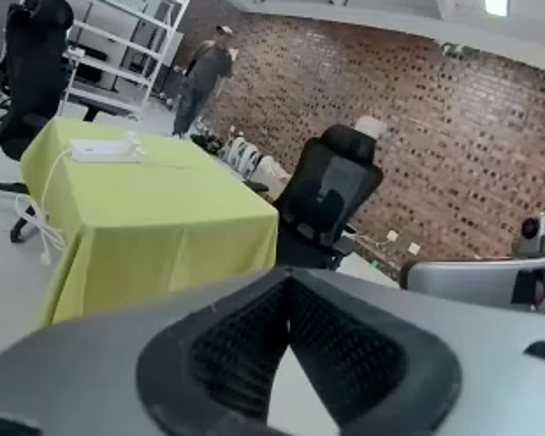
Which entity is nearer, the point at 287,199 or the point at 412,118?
the point at 287,199

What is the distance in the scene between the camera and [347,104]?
9.323 feet

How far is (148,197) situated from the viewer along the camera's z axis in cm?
63.3

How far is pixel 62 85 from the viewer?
44.36 inches

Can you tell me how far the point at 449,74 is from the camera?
2088 mm

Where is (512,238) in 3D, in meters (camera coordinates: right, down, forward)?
(2.104, 0.313, 1.921)

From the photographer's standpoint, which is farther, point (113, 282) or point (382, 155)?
point (382, 155)

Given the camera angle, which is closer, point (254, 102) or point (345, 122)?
point (345, 122)

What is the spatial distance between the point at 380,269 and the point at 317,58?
2.75 meters

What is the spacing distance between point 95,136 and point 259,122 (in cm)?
322.1

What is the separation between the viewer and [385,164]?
261.7 centimetres

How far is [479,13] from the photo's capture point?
5.739 ft

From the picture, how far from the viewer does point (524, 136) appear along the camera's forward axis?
1.75 metres

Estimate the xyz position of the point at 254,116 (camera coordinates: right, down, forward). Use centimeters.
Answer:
(-29.4, -152.1, 381.2)

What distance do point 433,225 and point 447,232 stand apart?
14.9 centimetres

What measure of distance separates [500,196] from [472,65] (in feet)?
4.31

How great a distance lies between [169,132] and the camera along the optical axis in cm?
367.4

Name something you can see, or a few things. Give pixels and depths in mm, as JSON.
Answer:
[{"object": "table", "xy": [152, 206], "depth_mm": 608}, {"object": "strip", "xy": [102, 152], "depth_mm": 640}]
